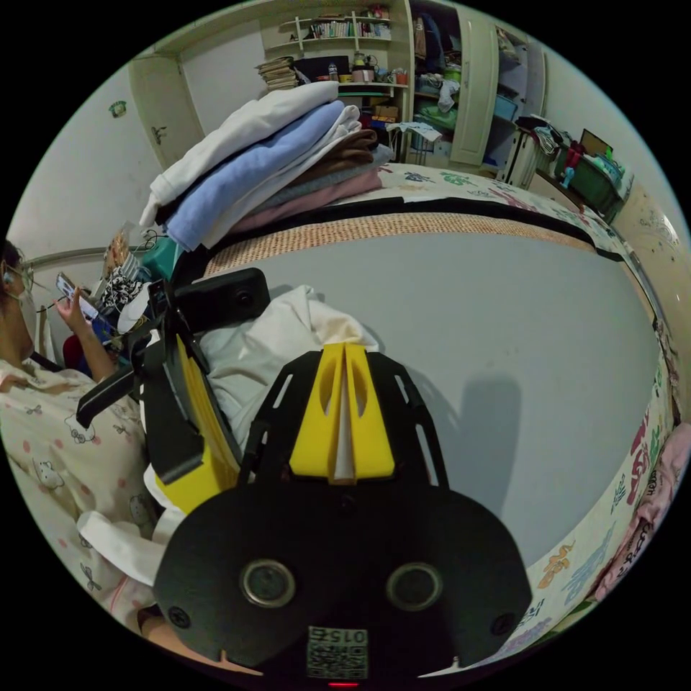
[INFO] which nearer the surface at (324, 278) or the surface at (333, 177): The surface at (324, 278)
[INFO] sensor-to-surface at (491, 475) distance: 8.1in
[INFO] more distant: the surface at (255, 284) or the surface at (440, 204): The surface at (440, 204)
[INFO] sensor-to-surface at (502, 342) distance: 11.4in
